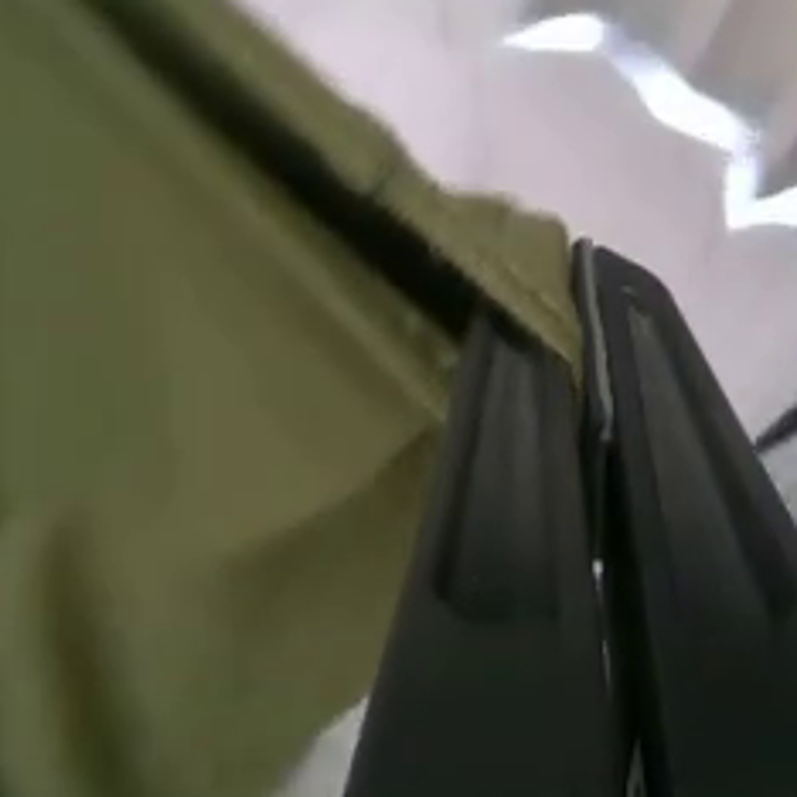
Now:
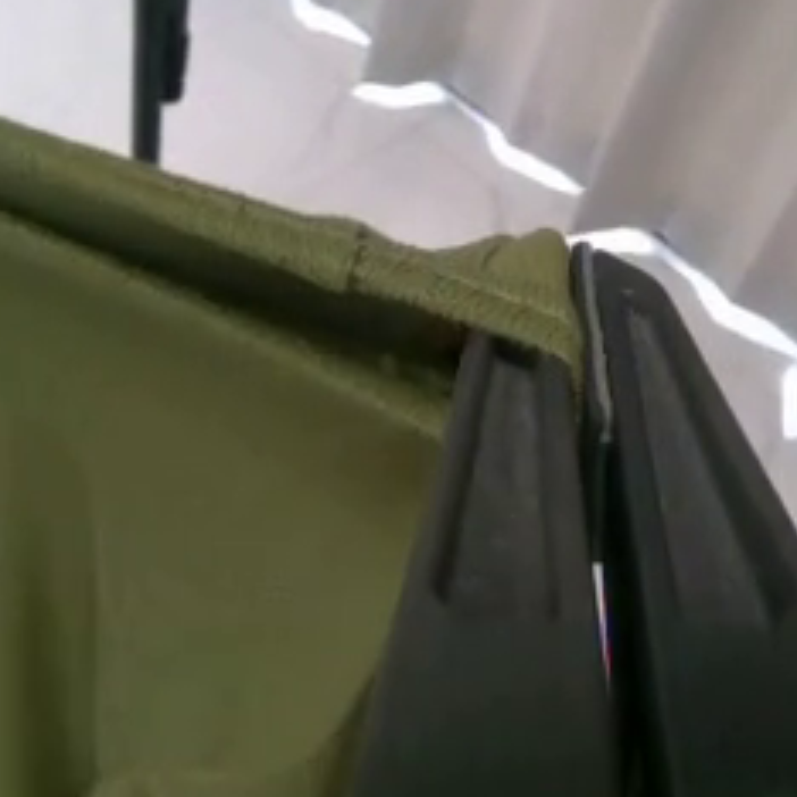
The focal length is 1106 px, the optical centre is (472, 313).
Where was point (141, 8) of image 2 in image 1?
out of view
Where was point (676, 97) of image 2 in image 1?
out of view
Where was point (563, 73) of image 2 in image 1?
out of view
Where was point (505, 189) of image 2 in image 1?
out of view
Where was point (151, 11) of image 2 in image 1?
out of view
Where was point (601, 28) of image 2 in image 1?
out of view
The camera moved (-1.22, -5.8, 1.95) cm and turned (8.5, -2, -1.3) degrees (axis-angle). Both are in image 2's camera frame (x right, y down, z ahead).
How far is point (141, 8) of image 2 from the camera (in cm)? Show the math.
Same point in image 1: out of view, so can't triangulate
Estimated depth ~ 86.1 cm
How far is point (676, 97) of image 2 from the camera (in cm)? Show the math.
Same point in image 1: out of view, so can't triangulate
Estimated depth ~ 146.5 cm
